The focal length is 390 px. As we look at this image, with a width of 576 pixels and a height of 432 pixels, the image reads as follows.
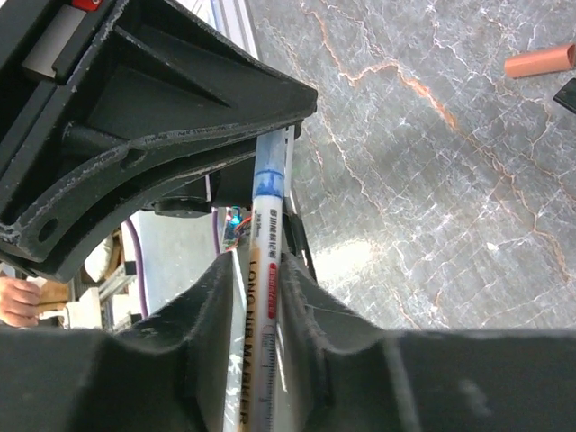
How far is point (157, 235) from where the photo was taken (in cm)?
68.9

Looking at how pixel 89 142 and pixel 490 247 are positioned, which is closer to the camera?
pixel 89 142

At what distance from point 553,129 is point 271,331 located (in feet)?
0.649

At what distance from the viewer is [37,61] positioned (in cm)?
11.0

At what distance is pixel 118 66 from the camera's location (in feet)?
0.435

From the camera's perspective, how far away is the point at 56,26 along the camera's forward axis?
0.116m

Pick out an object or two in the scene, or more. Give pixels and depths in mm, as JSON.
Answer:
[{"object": "orange cap", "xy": [542, 60], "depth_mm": 216}, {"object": "white pen barrel", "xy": [265, 229], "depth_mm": 138}]

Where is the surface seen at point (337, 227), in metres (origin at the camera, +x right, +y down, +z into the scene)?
(0.043, 0.010, 0.348)

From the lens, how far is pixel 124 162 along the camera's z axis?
11.8cm

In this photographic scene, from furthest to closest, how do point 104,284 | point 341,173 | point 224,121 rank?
1. point 104,284
2. point 341,173
3. point 224,121

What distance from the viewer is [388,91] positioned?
0.305 metres

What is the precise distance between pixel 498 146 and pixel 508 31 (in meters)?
0.068

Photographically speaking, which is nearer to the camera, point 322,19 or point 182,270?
point 322,19

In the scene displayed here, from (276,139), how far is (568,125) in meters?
0.166

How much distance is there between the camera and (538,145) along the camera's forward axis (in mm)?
227

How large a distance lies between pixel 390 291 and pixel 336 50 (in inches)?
8.33

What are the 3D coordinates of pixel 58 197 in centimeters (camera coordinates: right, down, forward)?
(-6.2, -0.5, 10.1)

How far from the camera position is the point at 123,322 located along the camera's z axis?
30.94 inches
